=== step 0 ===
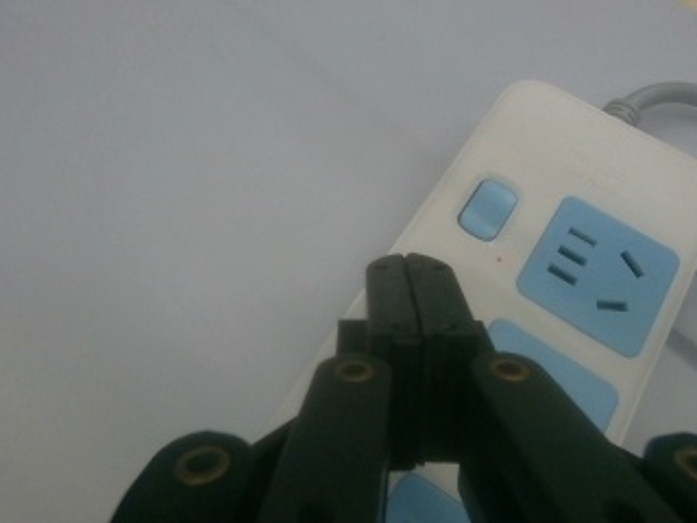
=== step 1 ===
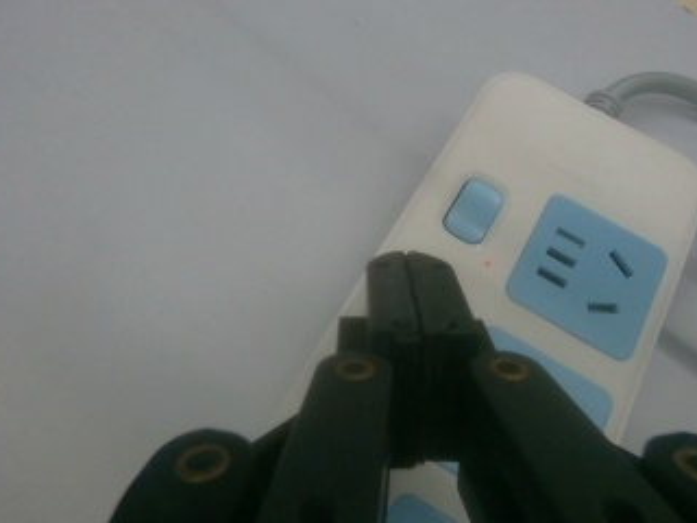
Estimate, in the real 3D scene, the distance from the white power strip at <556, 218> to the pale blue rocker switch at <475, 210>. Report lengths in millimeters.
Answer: 22 mm
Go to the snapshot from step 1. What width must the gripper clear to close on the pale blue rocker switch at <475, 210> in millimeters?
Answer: 11 mm
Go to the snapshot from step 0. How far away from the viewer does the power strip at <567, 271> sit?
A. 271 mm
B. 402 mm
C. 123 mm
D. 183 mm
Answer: C
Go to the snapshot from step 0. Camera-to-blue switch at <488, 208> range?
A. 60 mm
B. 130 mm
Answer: B
